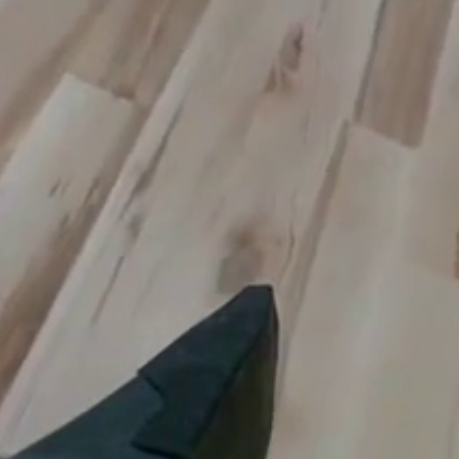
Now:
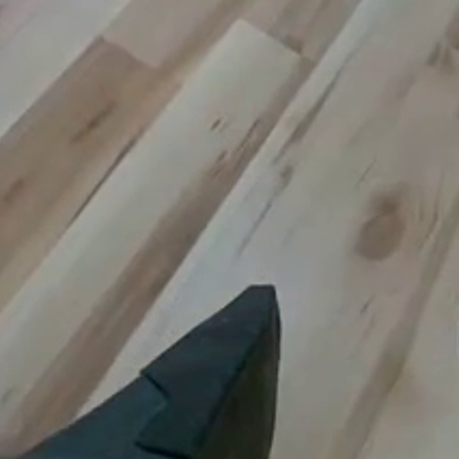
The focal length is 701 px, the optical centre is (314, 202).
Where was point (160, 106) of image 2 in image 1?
out of view
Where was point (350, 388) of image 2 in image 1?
hidden
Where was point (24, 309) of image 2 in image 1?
out of view
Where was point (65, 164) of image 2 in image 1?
out of view
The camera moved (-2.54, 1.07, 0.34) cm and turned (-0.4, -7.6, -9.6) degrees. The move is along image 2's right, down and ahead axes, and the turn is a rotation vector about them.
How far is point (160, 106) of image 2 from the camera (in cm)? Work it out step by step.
Same point in image 1: out of view, so can't triangulate
Depth by eye ~ 30.6 cm
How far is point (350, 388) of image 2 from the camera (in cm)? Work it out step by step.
Same point in image 1: hidden, so can't triangulate
Depth by eye ~ 27.9 cm
